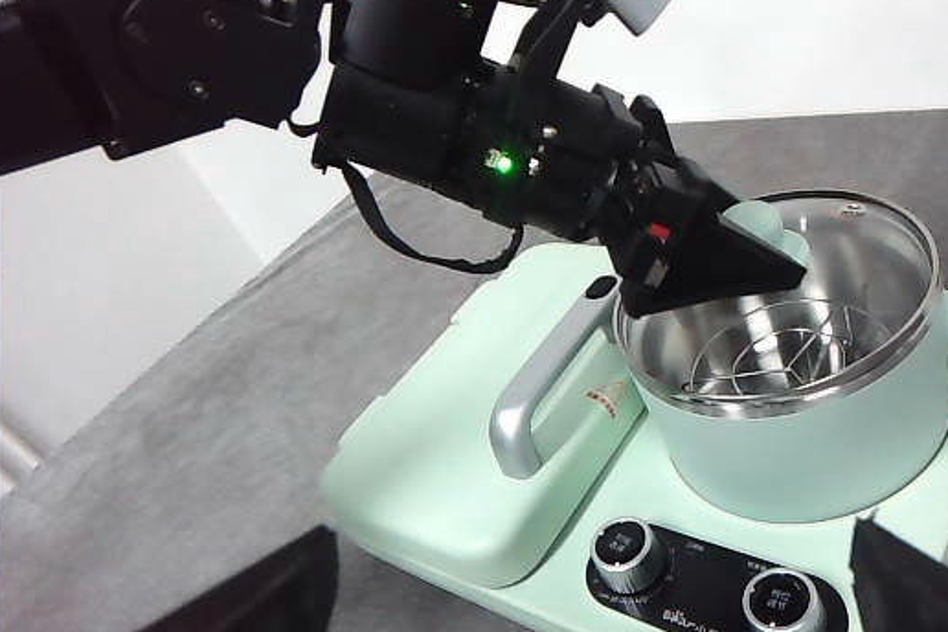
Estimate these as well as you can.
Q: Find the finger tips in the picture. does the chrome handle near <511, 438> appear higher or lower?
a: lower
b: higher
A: b
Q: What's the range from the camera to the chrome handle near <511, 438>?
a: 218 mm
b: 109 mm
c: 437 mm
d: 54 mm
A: c
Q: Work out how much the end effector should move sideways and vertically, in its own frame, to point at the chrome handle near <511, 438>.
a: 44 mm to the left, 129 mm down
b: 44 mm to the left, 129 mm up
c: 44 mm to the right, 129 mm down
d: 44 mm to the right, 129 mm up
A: a
